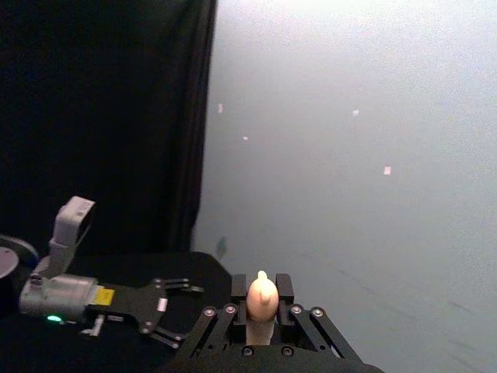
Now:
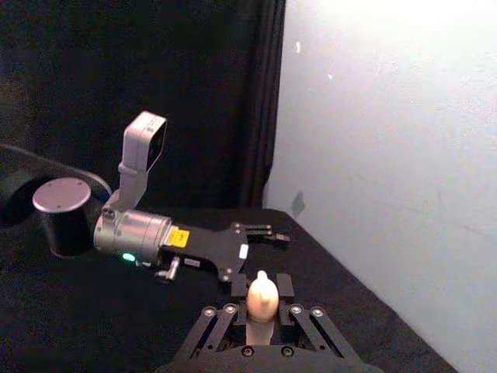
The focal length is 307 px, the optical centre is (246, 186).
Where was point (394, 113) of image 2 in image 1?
[292, 176]
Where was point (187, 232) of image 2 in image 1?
[112, 291]
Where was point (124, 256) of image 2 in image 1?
[50, 317]
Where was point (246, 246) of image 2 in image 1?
[165, 300]
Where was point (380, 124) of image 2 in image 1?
[282, 184]
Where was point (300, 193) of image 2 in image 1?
[223, 237]
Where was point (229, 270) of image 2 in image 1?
[149, 323]
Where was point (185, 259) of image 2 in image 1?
[109, 316]
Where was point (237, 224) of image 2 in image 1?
[157, 280]
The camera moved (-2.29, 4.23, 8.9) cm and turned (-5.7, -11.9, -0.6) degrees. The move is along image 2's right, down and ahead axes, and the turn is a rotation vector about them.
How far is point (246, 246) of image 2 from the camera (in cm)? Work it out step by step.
Same point in image 1: (165, 300)
Lens distortion: small
Without the rotation = (165, 300) rotated by (5.7, 11.9, 0.6) degrees = (231, 263)
Disparity in y = 263 - 246 = 17 px
Pixels from centre = 263 - 186 = 77 px
Depth = (focal length * move down - pixels from centre * move ahead) / disparity = (307 * 4.23 - 77 * 8.9) / 17 = (1298.61 - 685.3) / 17 = 613.31 / 17 = 36.1 cm
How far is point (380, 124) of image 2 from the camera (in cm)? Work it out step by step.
Same point in image 1: (282, 184)
Lens distortion: small
Without the rotation = (282, 184) rotated by (5.7, 11.9, 0.6) degrees = (350, 153)
Disparity in x = 350 - 380 = -30 px
Pixels from centre = 350 - 246 = 104 px
Depth = (focal length * move right - pixels from centre * move ahead) / disparity = (307 * (-2.29) - 104 * 8.9) / (-30) = (-703.03 - 925.6) / (-30) = -1628.63 / (-30) = 54.3 cm
